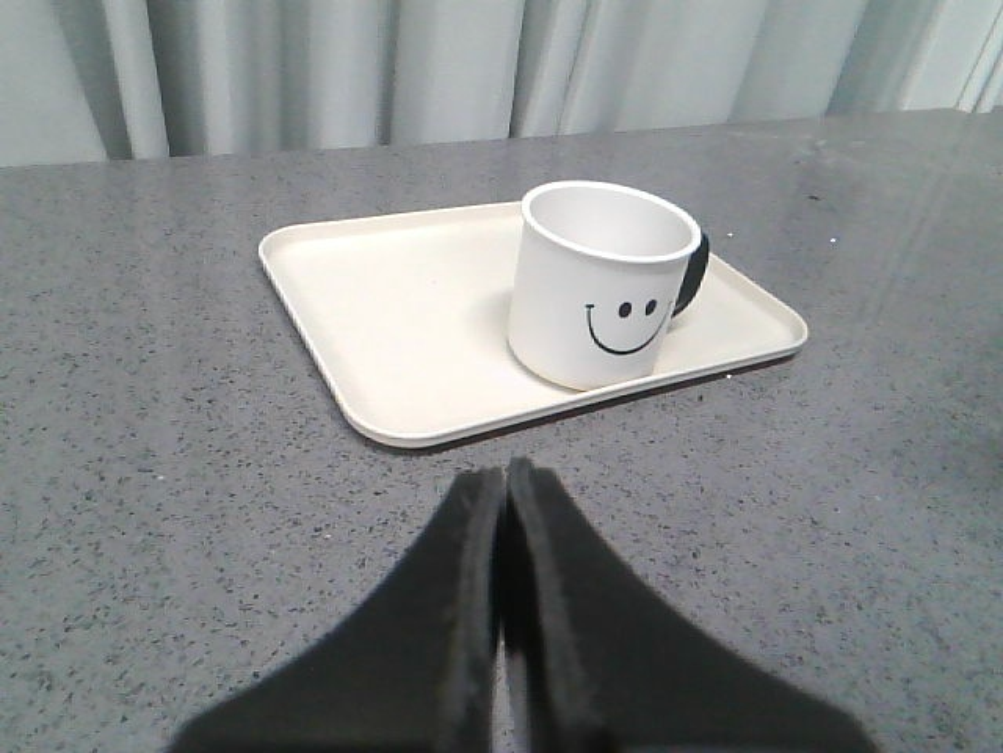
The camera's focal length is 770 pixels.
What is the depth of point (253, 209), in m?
0.55
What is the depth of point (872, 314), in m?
0.54
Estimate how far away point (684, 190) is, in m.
0.69
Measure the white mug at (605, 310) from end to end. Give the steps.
Real size ≈ 11.7 cm
Edges: (597, 386), (620, 185)
Size in the image = √((620 - 597)² + (386 - 185)²) = 202 px
